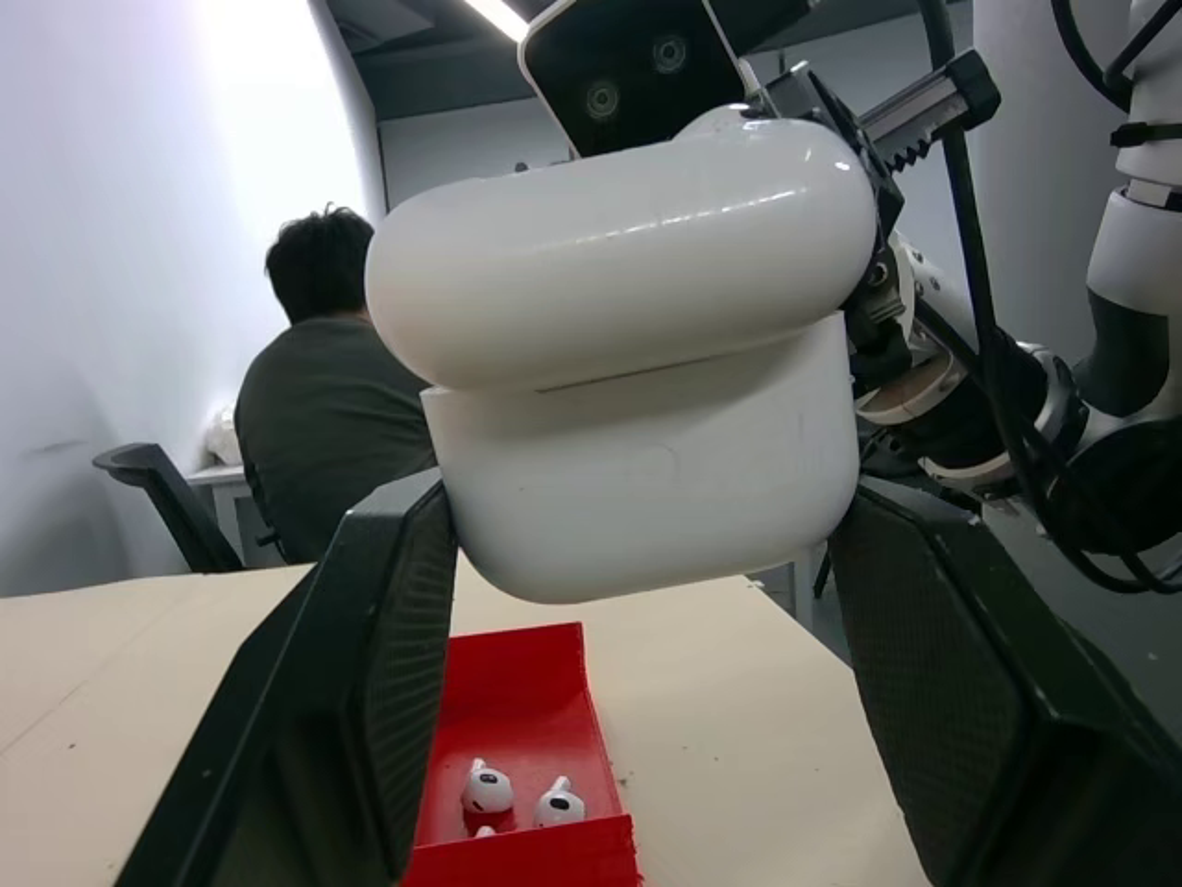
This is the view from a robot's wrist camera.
the earbud located at [490, 789] z distance from camera = 0.26 metres
